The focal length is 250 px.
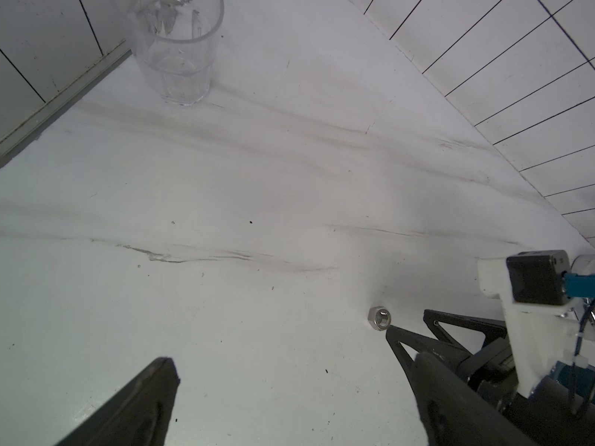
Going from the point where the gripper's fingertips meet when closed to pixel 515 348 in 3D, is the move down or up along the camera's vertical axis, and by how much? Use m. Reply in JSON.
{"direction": "down", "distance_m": 0.024}

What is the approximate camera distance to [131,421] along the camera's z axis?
0.201ft

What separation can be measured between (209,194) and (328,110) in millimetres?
191

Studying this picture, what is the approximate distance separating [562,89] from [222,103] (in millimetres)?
462

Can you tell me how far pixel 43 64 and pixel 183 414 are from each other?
32.2 centimetres

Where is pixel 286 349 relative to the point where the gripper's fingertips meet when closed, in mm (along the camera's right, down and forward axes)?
(-6, 73, 164)

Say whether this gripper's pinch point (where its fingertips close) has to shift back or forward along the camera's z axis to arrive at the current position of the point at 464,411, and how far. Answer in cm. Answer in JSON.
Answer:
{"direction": "back", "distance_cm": 2.1}

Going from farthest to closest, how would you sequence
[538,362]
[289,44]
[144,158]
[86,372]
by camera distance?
[289,44]
[144,158]
[86,372]
[538,362]

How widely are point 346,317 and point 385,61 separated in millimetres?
363

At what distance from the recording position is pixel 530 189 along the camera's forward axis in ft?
1.605

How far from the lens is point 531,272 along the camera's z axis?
0.158 metres

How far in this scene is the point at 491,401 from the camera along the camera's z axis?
0.170 m

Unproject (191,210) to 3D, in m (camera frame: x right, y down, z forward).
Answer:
(-0.107, -0.011, 0.245)

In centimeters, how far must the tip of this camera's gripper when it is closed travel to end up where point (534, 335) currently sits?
17.2

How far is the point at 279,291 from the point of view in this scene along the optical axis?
266 millimetres

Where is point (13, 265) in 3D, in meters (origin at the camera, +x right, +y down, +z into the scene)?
(-0.226, 0.031, 0.185)

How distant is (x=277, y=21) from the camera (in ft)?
1.080

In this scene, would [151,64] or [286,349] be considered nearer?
[151,64]

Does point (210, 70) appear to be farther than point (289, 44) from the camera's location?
No

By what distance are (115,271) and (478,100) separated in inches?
21.47

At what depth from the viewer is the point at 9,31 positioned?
0.190m

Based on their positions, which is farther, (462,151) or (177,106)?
(462,151)

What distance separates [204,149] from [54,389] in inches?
8.95

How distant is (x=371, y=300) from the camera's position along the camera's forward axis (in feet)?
1.015

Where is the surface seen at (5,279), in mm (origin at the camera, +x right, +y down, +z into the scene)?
(-228, 41, 182)

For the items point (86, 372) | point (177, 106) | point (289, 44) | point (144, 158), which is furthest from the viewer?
point (289, 44)

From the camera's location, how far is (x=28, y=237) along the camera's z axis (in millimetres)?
192
